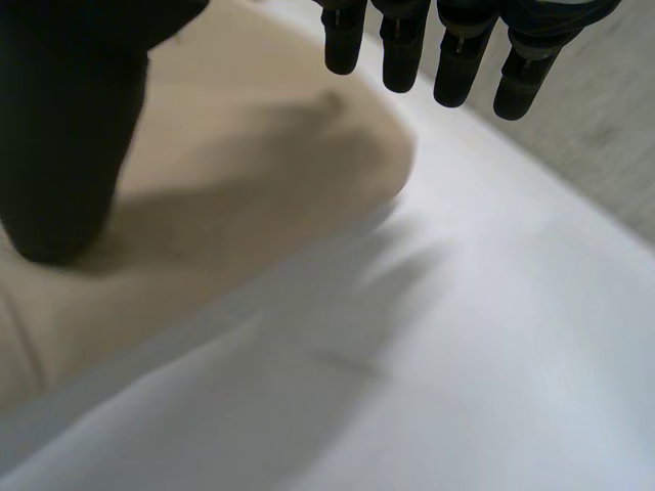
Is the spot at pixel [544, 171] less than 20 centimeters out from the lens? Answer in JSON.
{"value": false}

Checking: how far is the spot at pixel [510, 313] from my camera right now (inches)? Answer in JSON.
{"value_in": 9.4}

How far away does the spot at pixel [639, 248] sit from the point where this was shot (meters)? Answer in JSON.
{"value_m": 0.478}

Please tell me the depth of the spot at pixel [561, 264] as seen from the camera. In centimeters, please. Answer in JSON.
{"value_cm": 32.8}

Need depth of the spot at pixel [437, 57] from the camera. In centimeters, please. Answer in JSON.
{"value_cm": 61.0}

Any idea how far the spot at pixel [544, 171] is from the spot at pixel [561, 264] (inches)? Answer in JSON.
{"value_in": 10.4}

